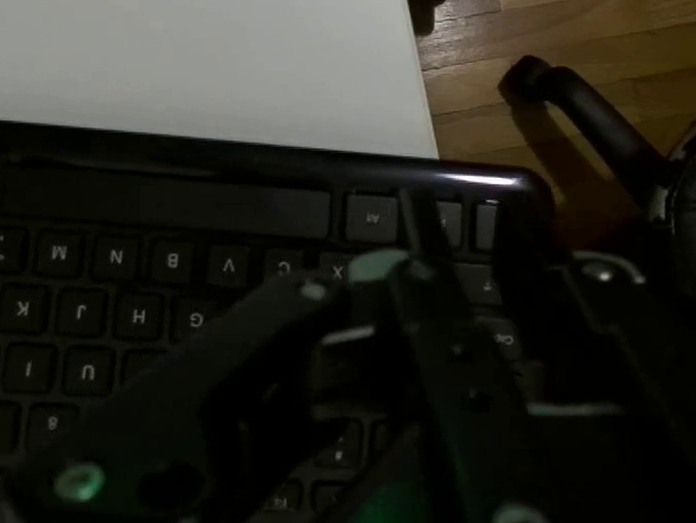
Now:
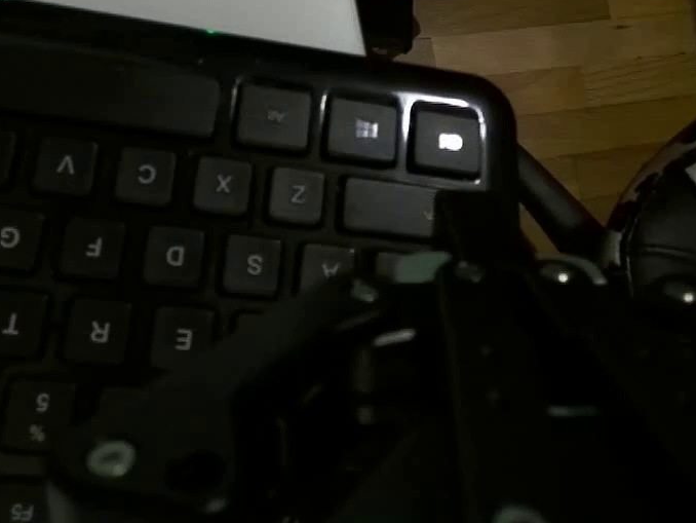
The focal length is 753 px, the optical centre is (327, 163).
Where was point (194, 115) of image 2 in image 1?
[314, 222]
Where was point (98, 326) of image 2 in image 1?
hidden
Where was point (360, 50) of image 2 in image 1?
[432, 147]
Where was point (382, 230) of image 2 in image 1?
hidden
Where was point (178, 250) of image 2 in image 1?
hidden
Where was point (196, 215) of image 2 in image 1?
hidden
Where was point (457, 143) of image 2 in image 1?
hidden
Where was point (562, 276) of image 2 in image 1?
on the gripper
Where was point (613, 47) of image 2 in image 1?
out of view
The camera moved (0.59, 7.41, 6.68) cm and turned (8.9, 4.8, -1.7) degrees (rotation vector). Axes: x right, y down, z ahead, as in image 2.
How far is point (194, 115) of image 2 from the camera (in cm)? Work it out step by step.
Same point in image 1: (314, 222)
Lens distortion: small
Corrected for the turn = (314, 222) rotated by (-8.9, -4.8, 1.7) degrees = (246, 341)
Parallax in y = 341 - 115 = 226 px
Pixels from centre = 341 - 163 = 178 px
Depth = (focal length * move down - pixels from centre * move ahead) / parallax = (753 * 7.41 - 178 * 6.68) / 226 = (5579.73 - 1189.04) / 226 = 4390.69 / 226 = 19.4 cm
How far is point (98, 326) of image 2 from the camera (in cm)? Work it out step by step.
Same point in image 1: hidden, so can't triangulate
Estimated depth: about 17.6 cm
